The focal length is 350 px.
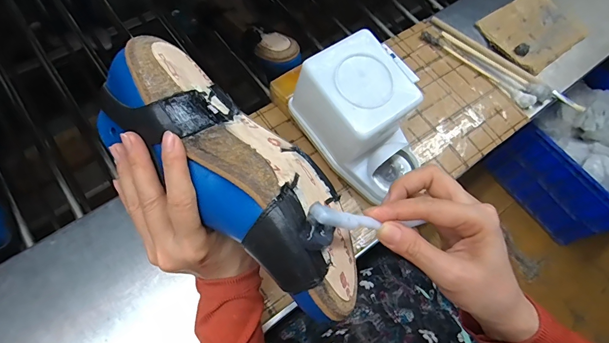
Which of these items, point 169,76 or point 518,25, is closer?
point 169,76

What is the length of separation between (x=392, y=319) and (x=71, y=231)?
39.6 cm

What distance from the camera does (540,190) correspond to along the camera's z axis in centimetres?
123.5

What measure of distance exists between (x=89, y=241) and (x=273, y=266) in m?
0.307

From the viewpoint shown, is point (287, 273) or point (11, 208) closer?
point (287, 273)

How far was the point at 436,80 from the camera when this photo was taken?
53.2 cm

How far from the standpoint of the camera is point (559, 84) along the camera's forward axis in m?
0.568

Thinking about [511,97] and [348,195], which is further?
[511,97]

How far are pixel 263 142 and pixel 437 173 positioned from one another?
0.428 feet

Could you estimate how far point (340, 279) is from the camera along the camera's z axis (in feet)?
0.727

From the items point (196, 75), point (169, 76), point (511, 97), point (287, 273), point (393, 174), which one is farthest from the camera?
point (511, 97)

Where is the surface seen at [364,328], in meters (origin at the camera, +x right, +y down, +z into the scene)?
(0.068, 0.179, 0.395)

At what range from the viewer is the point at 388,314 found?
0.426 meters

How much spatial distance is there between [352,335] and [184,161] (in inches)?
11.36

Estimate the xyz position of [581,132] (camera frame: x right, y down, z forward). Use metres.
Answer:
(0.926, -0.130, 1.156)

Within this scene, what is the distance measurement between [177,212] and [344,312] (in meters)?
0.121

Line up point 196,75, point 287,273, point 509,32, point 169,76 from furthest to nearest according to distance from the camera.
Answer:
point 509,32
point 196,75
point 169,76
point 287,273

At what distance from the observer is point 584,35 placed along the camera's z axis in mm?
603

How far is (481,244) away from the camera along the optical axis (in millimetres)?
231

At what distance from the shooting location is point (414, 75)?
531 millimetres

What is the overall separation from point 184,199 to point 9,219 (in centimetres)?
37.5

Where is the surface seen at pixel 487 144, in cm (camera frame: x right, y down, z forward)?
(26.3, -3.9, 49.7)

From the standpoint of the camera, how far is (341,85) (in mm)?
365
